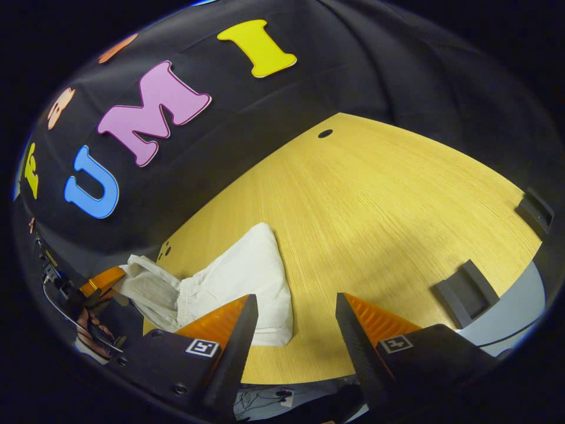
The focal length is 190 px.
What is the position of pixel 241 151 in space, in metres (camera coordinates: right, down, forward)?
(-0.155, -0.253, 0.648)

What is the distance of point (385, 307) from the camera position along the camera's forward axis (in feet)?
0.515

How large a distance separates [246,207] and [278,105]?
1.359 feet

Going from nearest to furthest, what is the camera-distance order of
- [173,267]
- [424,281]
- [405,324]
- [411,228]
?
[405,324], [424,281], [411,228], [173,267]

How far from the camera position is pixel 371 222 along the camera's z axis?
24.7 centimetres

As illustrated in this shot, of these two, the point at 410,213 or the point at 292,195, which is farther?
the point at 292,195

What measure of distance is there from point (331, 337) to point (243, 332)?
0.141 m

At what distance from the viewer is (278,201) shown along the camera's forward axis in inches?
17.33

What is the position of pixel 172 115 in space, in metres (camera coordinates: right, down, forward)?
(-0.358, -0.352, 0.450)

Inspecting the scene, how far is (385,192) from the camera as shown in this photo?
0.871ft

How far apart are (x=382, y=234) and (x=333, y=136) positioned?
1.341ft

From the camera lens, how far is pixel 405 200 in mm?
231

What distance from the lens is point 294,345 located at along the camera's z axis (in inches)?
7.17

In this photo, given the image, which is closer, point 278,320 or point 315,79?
point 278,320

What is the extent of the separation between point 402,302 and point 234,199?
22.35 inches

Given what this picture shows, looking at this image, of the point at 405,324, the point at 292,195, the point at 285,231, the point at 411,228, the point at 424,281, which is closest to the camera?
the point at 405,324

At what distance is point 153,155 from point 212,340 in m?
0.680

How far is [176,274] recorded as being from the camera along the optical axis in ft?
1.778

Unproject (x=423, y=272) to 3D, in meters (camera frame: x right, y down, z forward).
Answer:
(0.156, 0.076, 0.154)

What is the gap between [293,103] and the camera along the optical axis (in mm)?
559

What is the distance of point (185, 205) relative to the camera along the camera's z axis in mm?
737

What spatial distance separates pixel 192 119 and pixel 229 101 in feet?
0.448

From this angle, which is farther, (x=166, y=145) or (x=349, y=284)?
(x=166, y=145)
